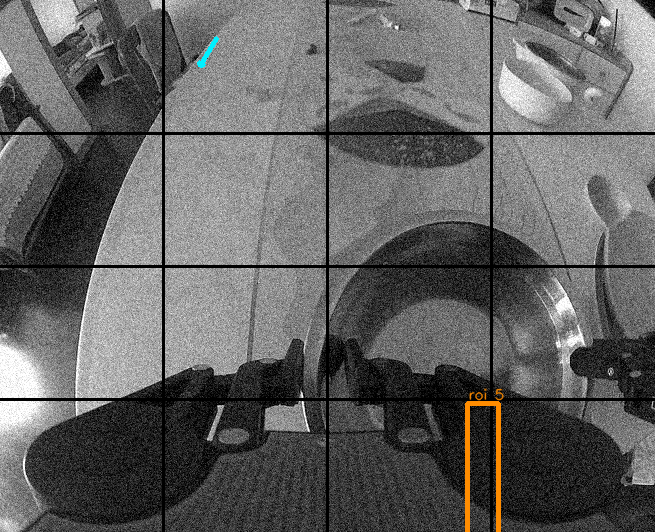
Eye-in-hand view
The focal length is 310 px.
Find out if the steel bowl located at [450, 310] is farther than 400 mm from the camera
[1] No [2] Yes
[1] No
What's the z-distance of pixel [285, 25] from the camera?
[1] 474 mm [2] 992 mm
[1] 474 mm
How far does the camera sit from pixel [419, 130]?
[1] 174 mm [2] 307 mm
[2] 307 mm
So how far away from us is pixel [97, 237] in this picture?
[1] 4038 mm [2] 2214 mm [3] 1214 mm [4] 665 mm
[3] 1214 mm
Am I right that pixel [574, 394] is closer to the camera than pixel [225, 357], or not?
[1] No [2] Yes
[2] Yes
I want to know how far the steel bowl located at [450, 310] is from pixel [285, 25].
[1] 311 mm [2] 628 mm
[2] 628 mm
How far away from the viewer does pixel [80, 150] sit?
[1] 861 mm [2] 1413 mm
[2] 1413 mm
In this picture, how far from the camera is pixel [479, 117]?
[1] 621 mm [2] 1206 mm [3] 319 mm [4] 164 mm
[3] 319 mm
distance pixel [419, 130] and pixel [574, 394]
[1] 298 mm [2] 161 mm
[1] 298 mm
